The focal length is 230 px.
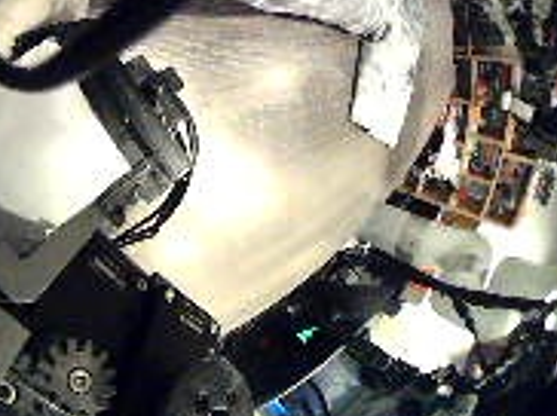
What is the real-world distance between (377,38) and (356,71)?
0.145ft

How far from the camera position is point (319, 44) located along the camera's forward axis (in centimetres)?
16.3

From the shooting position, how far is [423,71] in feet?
1.252

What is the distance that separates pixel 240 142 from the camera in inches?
5.99

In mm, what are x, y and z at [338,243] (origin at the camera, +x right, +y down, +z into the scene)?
(84, 52, 346)

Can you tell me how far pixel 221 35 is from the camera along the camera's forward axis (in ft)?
0.351

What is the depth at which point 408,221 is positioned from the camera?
47.2 centimetres

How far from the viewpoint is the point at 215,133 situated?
13.6 cm

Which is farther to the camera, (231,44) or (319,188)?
(319,188)

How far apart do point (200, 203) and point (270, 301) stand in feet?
0.613

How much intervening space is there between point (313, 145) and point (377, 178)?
0.624 feet

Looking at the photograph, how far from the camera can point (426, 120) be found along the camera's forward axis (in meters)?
0.485

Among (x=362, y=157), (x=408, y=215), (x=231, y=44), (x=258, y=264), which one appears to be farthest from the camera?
(x=408, y=215)

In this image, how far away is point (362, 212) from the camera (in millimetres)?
364

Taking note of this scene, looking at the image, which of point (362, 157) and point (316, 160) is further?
point (362, 157)

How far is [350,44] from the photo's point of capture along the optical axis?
0.191 metres

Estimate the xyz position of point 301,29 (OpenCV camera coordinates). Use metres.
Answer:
(0.025, -0.132, 0.144)

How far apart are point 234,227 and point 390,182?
32.2cm

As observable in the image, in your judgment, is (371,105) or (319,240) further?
(319,240)

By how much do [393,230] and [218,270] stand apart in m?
0.399

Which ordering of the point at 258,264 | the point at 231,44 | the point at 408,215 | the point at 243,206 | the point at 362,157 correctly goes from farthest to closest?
the point at 408,215, the point at 362,157, the point at 258,264, the point at 243,206, the point at 231,44

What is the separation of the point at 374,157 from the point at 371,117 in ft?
0.258

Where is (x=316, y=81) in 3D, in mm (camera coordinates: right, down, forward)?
(37, -103, 177)
